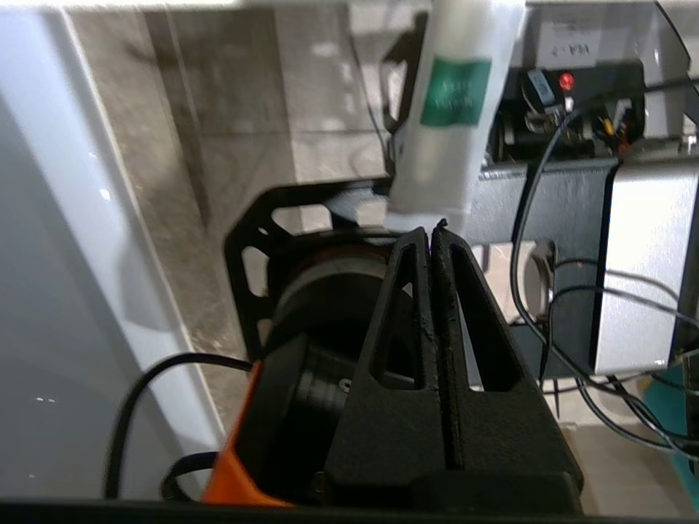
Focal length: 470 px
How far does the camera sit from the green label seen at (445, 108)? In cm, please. Approximately 19.3cm
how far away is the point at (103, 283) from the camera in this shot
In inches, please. Approximately 22.7in
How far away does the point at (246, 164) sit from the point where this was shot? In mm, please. Approximately 763mm
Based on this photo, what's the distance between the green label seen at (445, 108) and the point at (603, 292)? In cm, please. Approximately 16.7cm
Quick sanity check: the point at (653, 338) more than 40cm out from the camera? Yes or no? No
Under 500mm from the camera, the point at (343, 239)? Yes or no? Yes
